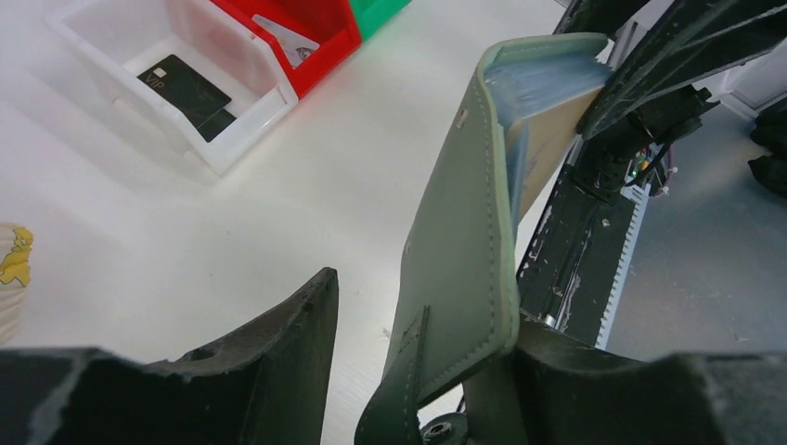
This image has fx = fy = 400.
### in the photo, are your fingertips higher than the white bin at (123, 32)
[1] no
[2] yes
1

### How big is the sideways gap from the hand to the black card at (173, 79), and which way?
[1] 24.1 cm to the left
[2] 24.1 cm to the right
1

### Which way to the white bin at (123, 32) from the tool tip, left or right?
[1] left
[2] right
1

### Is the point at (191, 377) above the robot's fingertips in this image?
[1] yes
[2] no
2

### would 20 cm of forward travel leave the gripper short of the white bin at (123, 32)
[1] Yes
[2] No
1

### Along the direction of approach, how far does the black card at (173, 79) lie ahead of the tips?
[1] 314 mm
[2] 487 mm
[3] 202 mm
1

